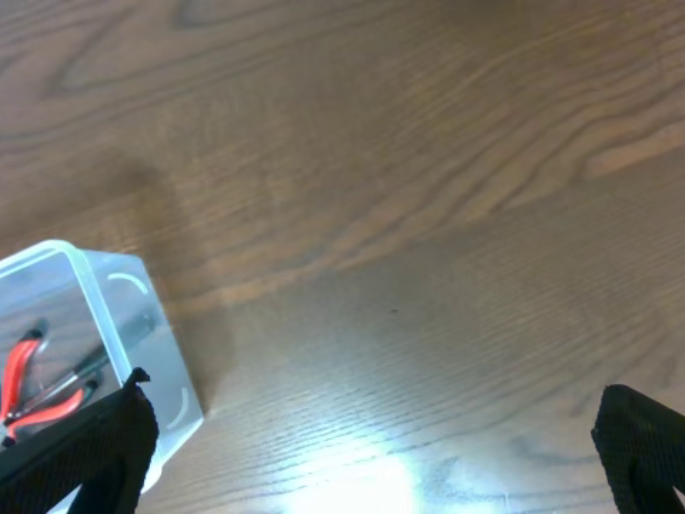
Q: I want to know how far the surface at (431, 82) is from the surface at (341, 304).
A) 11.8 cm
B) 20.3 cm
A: B
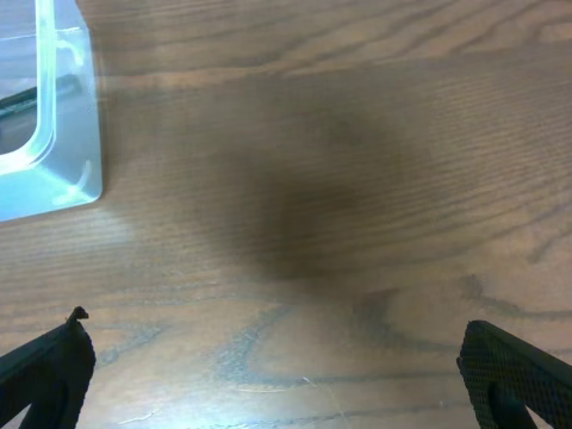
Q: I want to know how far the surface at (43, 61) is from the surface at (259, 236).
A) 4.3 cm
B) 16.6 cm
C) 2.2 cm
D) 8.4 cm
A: B
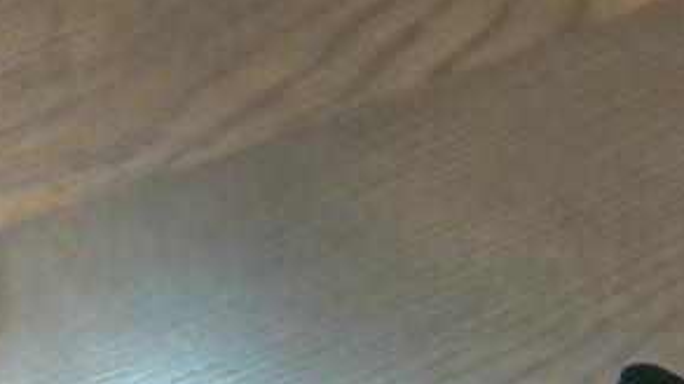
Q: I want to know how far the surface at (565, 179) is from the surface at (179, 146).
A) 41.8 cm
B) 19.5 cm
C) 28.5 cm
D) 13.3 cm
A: B
